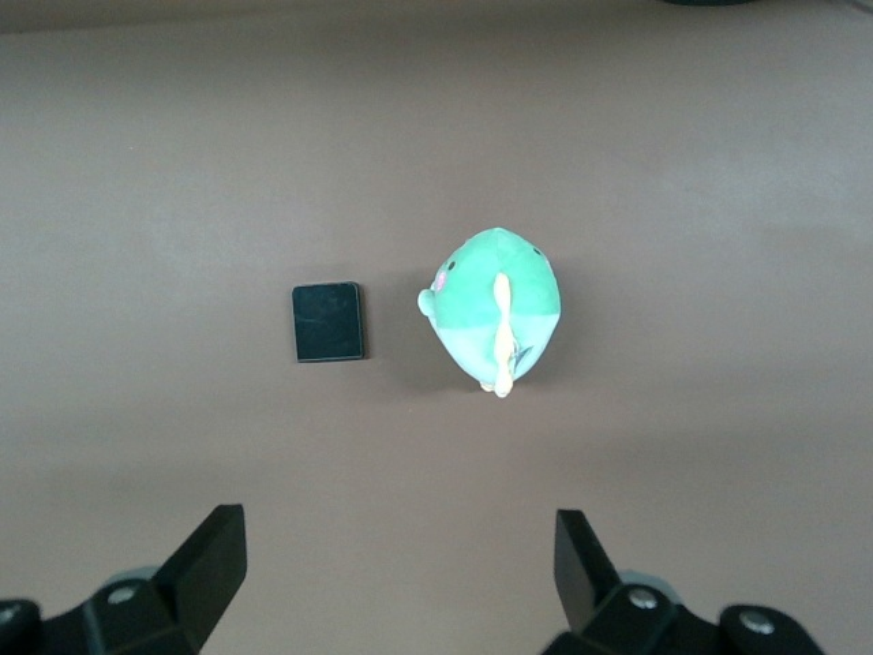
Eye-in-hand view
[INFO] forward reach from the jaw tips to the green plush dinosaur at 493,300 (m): 0.245
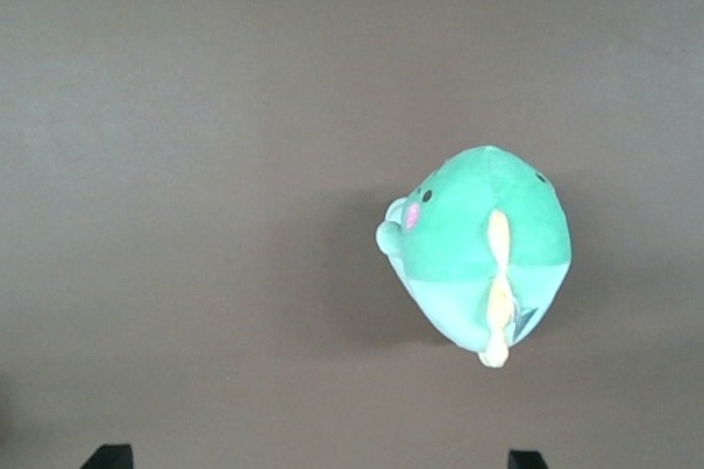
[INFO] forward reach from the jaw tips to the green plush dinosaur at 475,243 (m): 0.204
